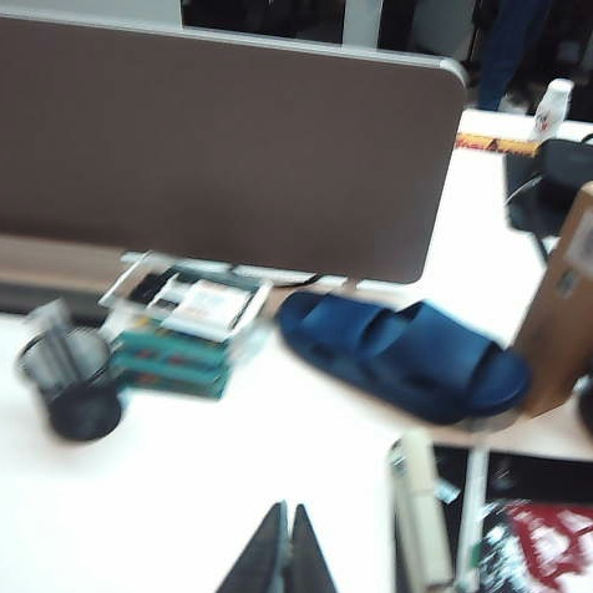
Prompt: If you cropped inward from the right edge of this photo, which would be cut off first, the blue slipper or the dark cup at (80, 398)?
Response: The blue slipper.

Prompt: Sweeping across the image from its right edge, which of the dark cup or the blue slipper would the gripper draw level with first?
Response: The blue slipper.

